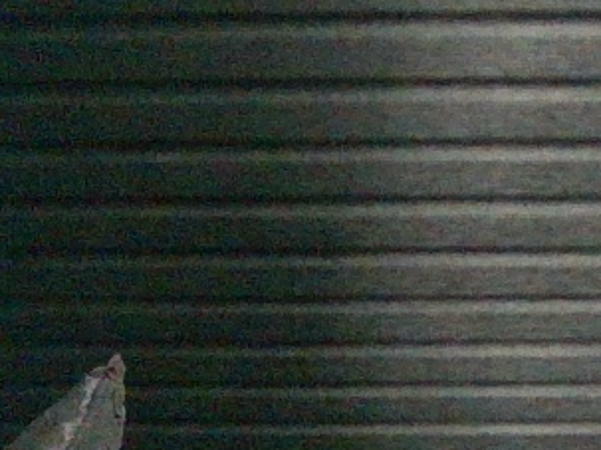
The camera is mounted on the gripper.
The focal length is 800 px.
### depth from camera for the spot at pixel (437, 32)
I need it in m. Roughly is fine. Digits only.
0.26

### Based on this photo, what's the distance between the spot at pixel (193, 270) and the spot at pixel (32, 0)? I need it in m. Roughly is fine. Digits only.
0.11

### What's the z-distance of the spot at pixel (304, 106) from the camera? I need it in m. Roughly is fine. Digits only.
0.27

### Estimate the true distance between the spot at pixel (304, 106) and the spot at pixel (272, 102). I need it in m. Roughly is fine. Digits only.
0.01

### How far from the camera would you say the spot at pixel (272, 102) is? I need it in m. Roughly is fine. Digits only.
0.27

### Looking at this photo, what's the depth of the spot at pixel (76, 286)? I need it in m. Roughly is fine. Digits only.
0.32

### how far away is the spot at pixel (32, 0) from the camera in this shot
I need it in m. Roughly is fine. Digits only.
0.26

